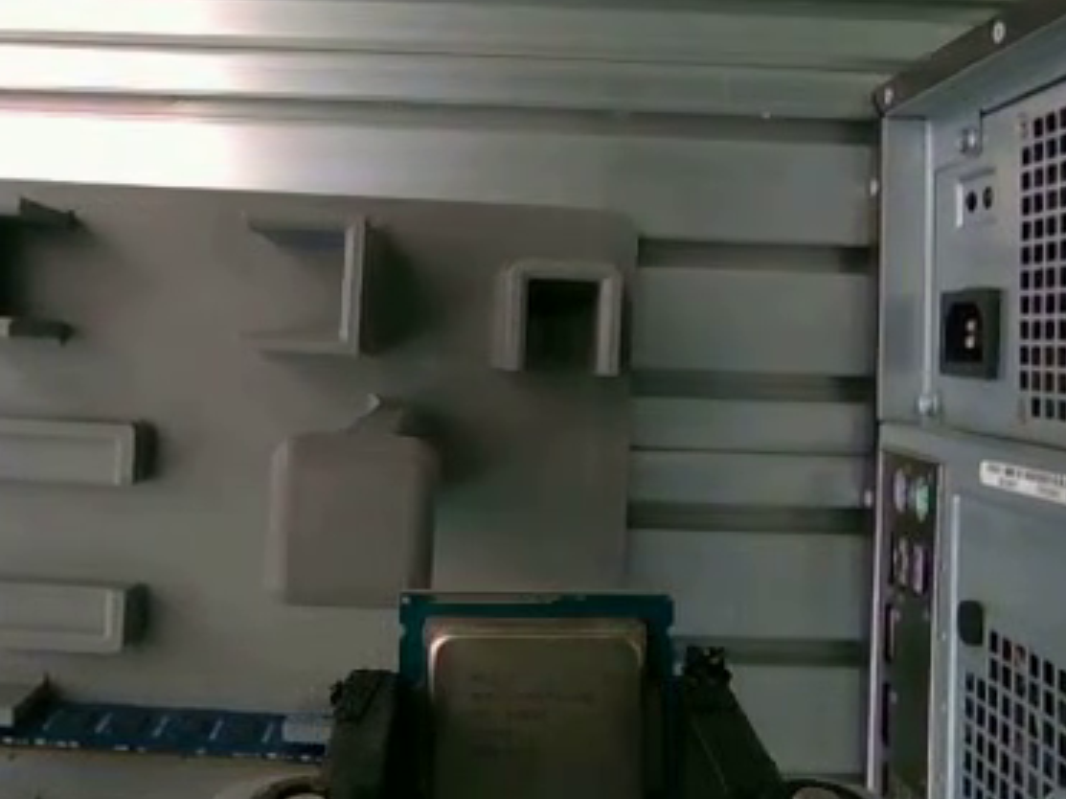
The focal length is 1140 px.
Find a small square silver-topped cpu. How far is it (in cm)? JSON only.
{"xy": [533, 699], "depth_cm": 15.2}
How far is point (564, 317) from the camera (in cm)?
33.2
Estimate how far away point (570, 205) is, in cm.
35.0
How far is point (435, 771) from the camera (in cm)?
15.2
